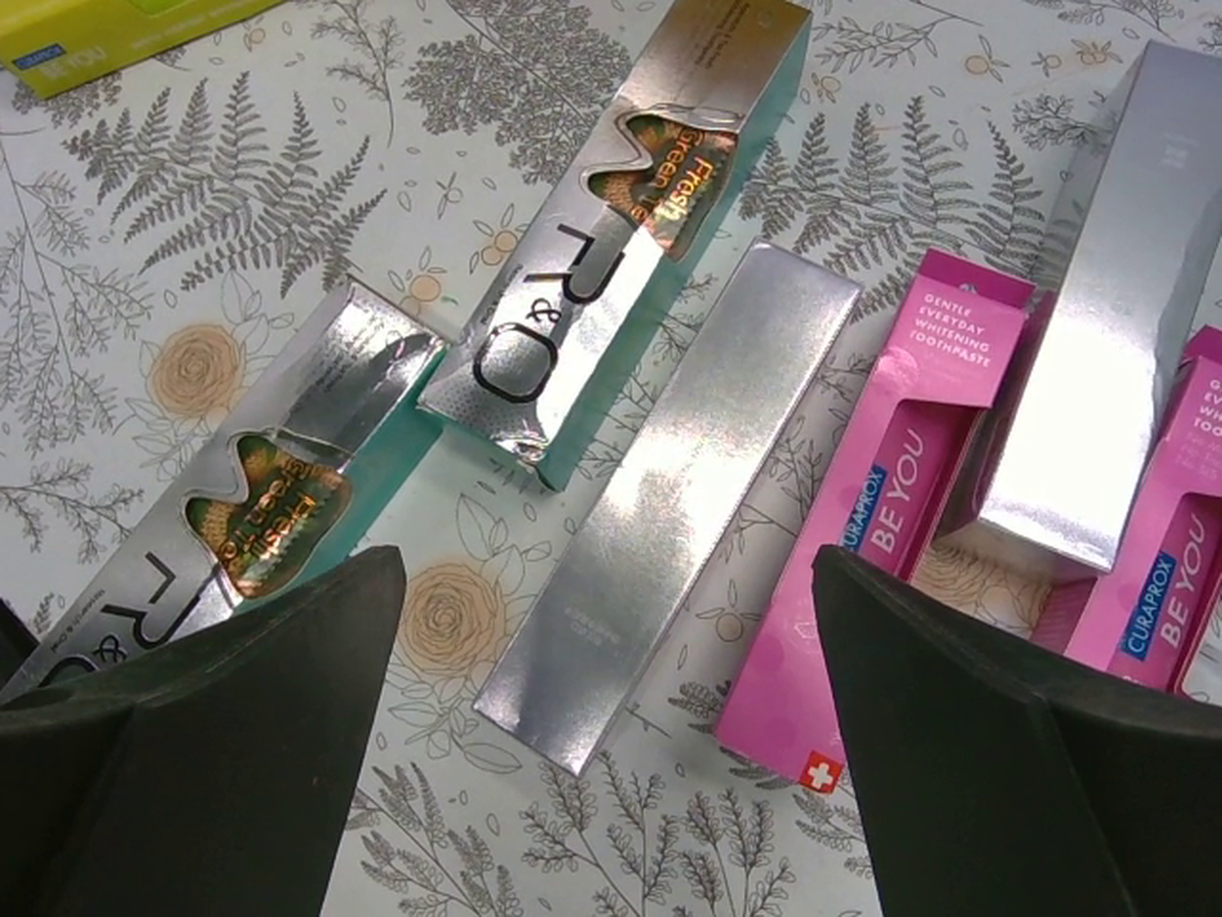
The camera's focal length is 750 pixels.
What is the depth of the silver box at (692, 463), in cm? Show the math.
Real size ≈ 16.4 cm
Edges: (525, 743), (812, 265)
Size in pixels = √((812 − 525)² + (743 − 265)²) = 558 px
Distance from the camera = focal length × real size ÷ size in pixels = 750 × 16.4 ÷ 558 = 22.0 cm
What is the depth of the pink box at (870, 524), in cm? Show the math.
Real size ≈ 17.1 cm
Edges: (771, 767), (977, 265)
Size in pixels = √((977 − 771)² + (767 − 265)²) = 543 px
Distance from the camera = focal length × real size ÷ size in pixels = 750 × 17.1 ÷ 543 = 23.6 cm
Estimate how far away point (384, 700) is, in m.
0.259
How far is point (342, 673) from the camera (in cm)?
11.7
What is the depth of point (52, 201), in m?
0.327
